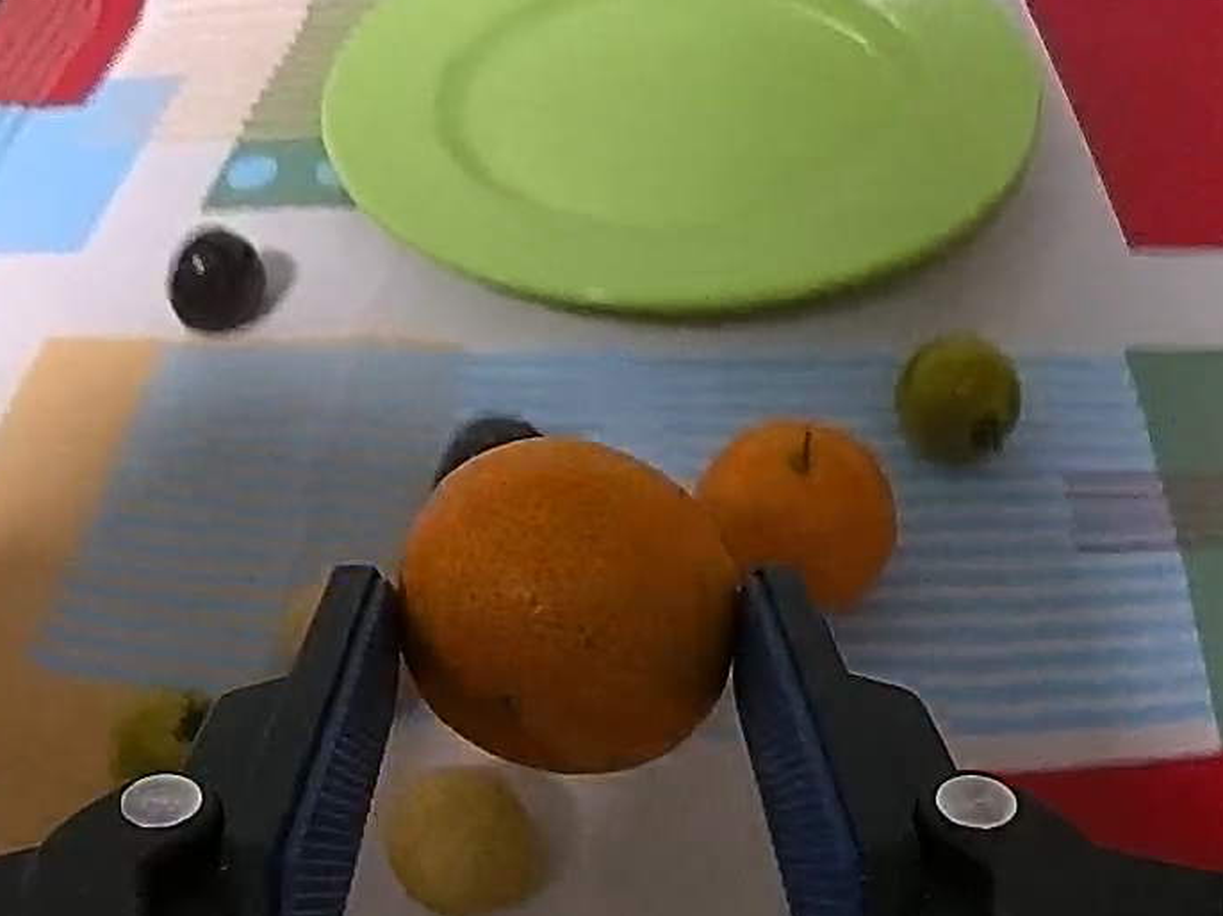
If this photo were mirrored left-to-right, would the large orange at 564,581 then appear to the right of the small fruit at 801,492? yes
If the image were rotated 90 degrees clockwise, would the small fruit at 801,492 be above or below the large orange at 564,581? below
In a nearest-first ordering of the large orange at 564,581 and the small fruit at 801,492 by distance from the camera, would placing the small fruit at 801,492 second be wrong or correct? correct
